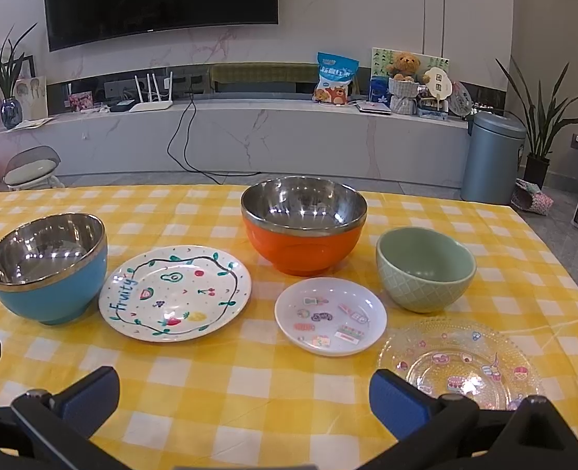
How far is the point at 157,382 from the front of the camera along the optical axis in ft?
0.887

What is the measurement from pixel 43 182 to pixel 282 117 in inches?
42.06

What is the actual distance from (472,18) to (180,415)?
2074 millimetres

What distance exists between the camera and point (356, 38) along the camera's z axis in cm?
169.4

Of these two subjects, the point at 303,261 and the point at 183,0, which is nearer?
the point at 303,261

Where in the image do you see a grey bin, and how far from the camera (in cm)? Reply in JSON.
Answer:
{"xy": [494, 157], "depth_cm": 146.6}

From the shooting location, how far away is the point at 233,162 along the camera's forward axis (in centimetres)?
177.2

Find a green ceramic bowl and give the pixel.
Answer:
(426, 269)

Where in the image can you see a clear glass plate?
(460,365)

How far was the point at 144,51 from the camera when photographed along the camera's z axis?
1.753 metres

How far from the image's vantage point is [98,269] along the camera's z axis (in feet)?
1.037

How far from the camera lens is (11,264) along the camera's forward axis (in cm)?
31.8

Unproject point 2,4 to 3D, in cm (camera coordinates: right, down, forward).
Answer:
(-160.7, -144.7, 152.1)

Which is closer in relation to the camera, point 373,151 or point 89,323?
point 89,323

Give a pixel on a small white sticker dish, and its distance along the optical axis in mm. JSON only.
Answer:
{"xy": [330, 316], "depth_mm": 343}

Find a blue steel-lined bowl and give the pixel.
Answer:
[47, 272]

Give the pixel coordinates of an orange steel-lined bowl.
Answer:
[304,225]

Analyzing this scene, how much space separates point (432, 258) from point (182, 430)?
0.288 metres

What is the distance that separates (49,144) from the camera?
5.683 feet

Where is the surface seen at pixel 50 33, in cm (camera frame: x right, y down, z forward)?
(-121.8, -113.3, 159.0)

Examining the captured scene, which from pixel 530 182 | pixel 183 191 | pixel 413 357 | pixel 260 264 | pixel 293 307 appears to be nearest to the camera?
pixel 413 357

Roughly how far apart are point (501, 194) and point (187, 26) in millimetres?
1608

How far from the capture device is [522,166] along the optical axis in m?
1.743
